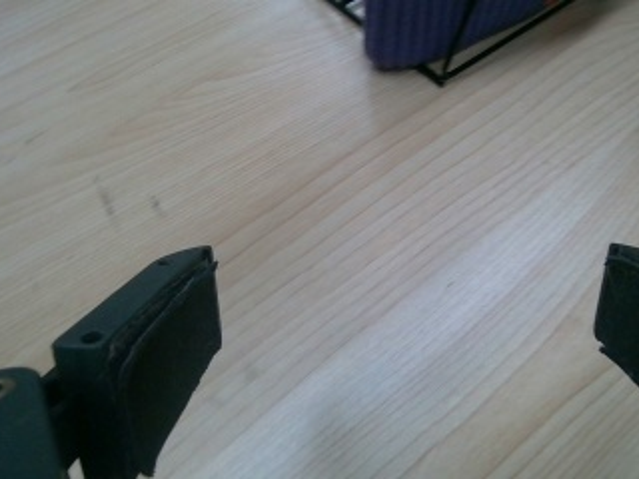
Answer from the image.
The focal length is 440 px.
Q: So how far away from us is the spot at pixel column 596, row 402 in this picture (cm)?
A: 14.2 cm
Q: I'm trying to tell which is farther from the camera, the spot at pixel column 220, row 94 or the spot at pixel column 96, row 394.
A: The spot at pixel column 220, row 94
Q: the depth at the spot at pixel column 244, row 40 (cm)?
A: 27.6 cm
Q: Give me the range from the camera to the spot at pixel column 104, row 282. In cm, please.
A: 20.4 cm
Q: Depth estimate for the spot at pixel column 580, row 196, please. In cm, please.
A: 18.3 cm
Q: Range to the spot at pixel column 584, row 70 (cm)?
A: 21.8 cm
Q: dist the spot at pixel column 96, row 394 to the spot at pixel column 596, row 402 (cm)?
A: 15.4 cm
